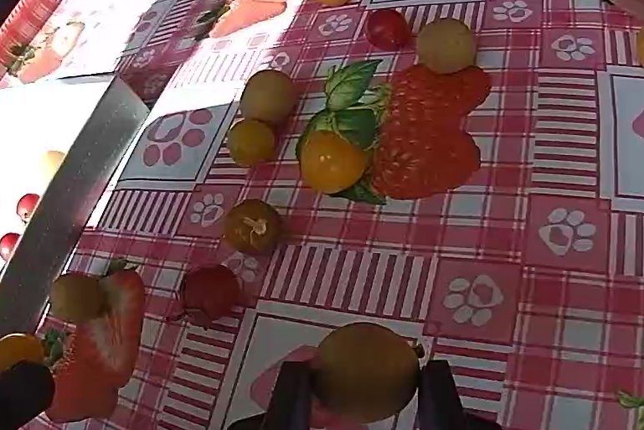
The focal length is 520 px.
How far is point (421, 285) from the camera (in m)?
0.176
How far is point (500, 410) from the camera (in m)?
0.147
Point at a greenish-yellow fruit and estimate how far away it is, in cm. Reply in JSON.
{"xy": [367, 370], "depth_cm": 11.5}
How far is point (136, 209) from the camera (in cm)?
24.9
